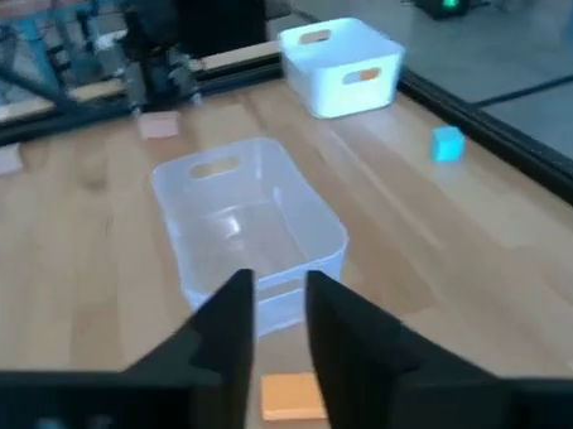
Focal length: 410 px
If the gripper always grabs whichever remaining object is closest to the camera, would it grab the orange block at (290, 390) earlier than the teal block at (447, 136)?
yes
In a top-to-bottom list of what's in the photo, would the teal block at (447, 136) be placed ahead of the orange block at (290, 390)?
yes
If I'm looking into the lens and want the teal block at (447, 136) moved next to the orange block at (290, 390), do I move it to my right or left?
right
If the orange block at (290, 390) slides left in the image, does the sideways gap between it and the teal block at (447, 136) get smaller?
no
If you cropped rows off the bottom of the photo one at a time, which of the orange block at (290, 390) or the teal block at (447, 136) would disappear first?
the orange block
